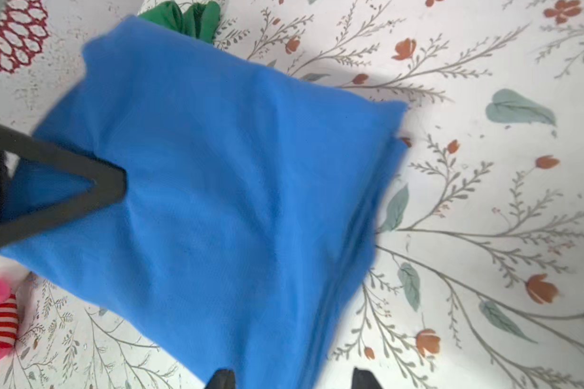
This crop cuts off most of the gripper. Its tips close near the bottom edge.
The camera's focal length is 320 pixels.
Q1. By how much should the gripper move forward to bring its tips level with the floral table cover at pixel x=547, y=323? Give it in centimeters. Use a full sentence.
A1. The axial distance from the jaws to the floral table cover at pixel x=547, y=323 is 3.4 cm.

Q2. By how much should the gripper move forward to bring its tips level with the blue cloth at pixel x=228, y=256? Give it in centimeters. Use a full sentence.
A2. The axial distance from the jaws to the blue cloth at pixel x=228, y=256 is 8.8 cm.

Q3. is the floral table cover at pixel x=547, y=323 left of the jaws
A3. no

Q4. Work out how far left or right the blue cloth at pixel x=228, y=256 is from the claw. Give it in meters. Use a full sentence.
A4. Relative to the jaws, the side-to-side position of the blue cloth at pixel x=228, y=256 is 0.035 m to the left.

